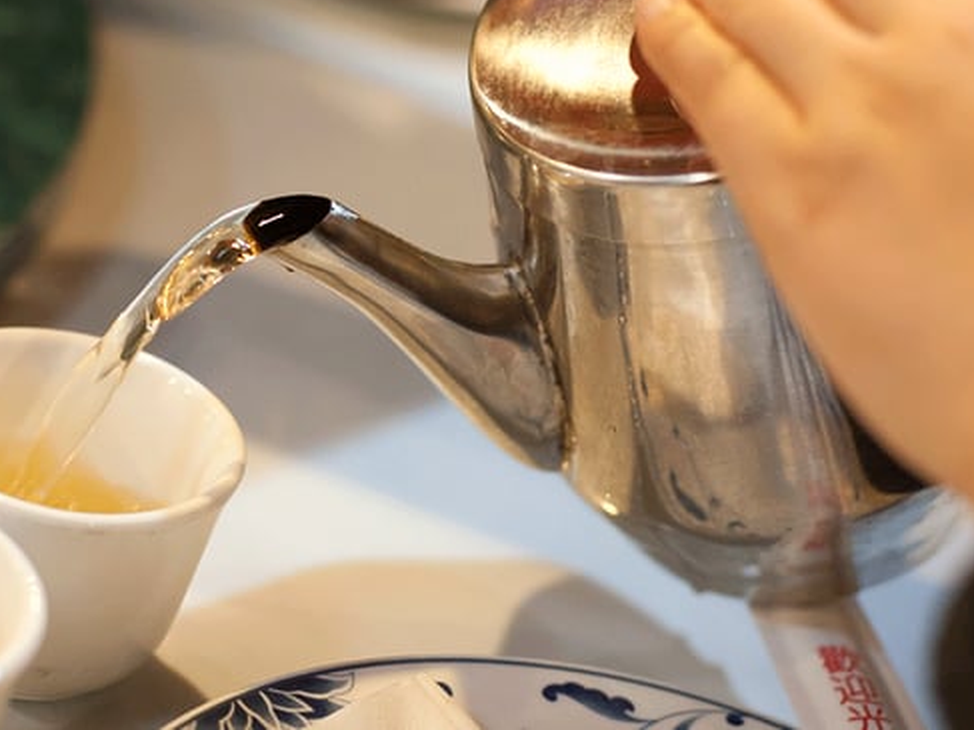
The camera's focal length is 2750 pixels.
Prompt: Along the viewing direction, how far away is the teapot spout @ (445,325)? [centimetres]
Response: 59.9 centimetres

Prompt: What distance is there between the teapot lid @ (585,53) and the white teacup @ (81,547)? [centimetres]
Response: 14.4 centimetres

Prompt: How far away does the teapot lid @ (585,53) sit from the point where this was shot? [centimetres]
Response: 56.3 centimetres

